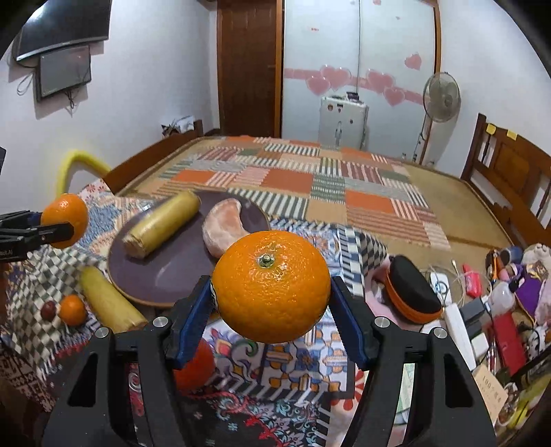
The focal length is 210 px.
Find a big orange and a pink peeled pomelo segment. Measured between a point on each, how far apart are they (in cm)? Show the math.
Big orange: pixel (270, 280), depth ≈ 9.1 cm
Pink peeled pomelo segment: pixel (222, 227), depth ≈ 22.2 cm
Offset across the image ≈ 5.5 cm
Depth offset = 22.2 - 9.1 = 13.1 cm
Straight-line distance = sqrt(offset across the image^2 + depth offset^2) = sqrt(5.5^2 + 13.1^2) = 14.2 cm
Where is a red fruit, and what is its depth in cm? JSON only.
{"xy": [198, 370], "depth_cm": 10.8}
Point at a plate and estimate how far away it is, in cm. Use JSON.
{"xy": [157, 280], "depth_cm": 18.9}
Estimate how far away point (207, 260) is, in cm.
21.4
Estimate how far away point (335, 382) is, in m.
0.125
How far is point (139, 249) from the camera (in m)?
0.200
